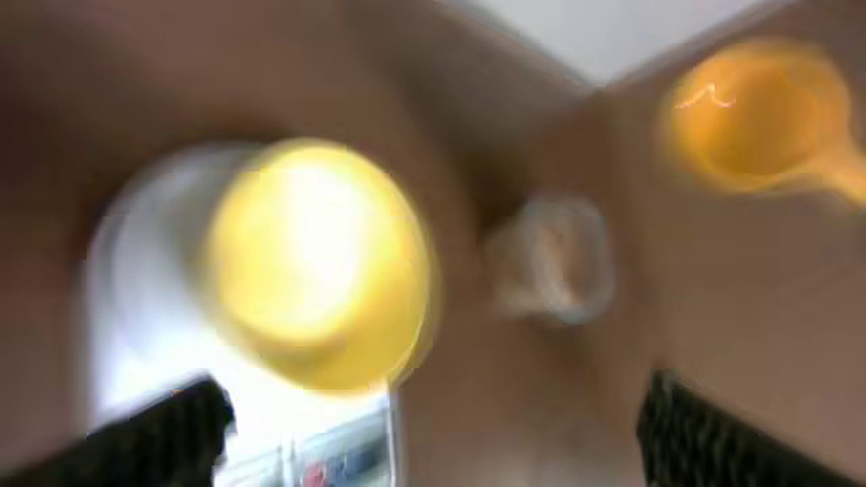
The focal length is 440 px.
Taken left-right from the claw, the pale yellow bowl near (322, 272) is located 6.7 cm left.
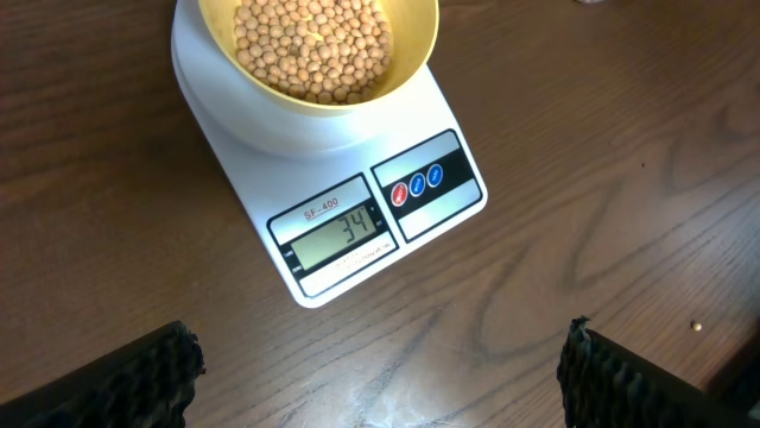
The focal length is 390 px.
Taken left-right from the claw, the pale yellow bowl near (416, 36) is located 1.9 cm right.
